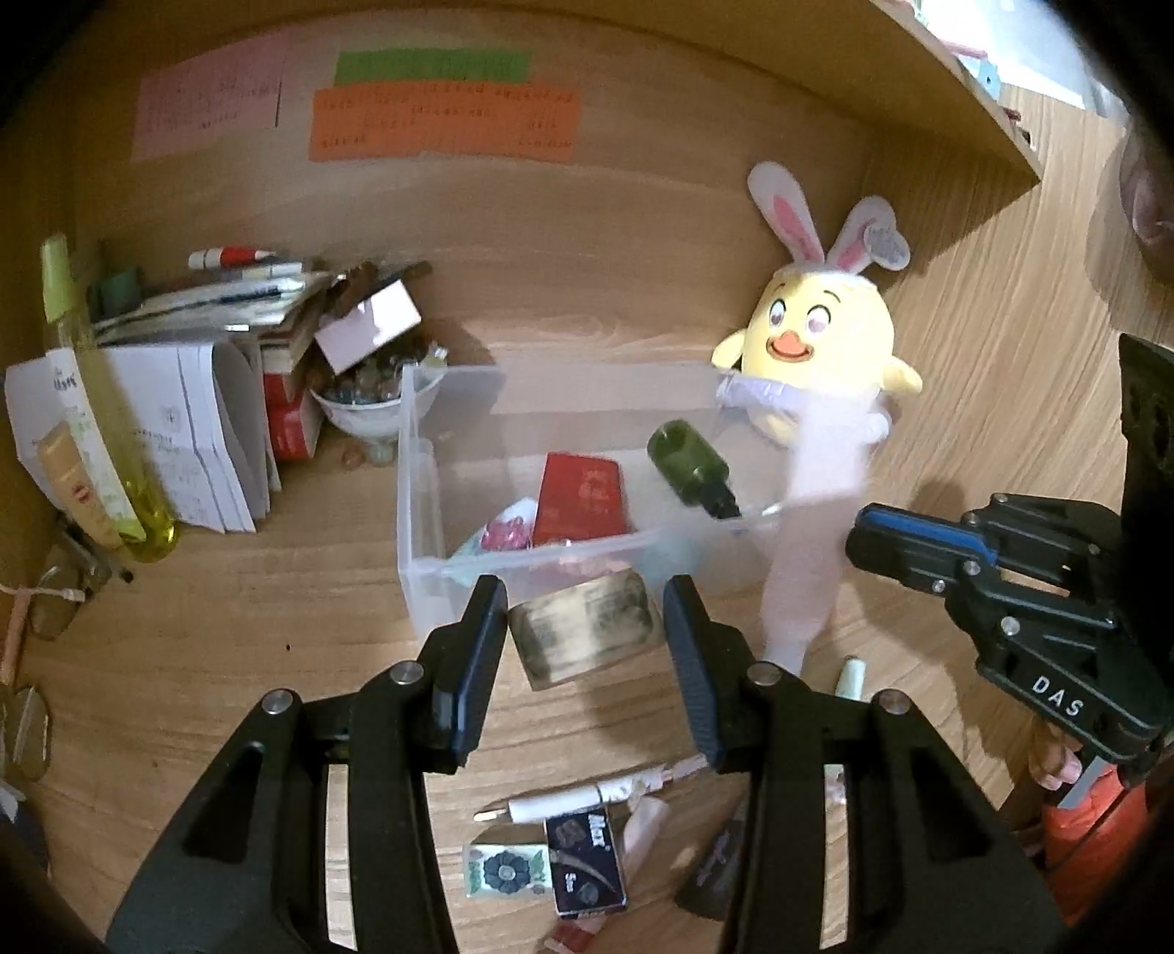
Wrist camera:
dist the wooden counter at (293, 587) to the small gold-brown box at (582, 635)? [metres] Approximately 0.200 metres
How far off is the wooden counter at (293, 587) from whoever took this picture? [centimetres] Approximately 21.7 centimetres
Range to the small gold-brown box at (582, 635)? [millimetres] Approximately 115 millimetres
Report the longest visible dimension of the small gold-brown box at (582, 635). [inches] Approximately 1.5 inches
